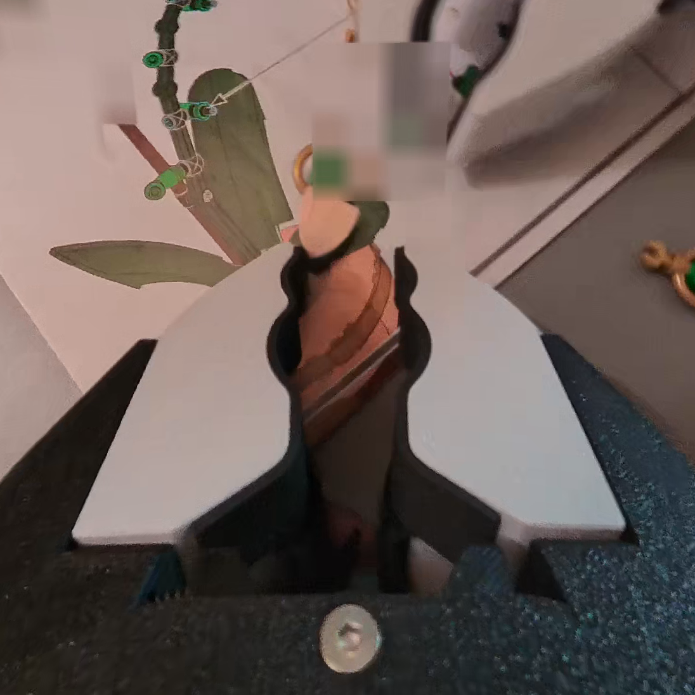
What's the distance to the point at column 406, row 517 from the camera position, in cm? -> I'd say 8.1 centimeters.
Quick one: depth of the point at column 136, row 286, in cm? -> I'd say 14.2 centimeters.
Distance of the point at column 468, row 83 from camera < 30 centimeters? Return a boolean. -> true
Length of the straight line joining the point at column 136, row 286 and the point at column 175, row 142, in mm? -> approx 46 millimeters
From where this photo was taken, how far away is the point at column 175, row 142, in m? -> Somewhere near 0.149 meters.
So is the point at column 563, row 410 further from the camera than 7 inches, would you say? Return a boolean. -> false
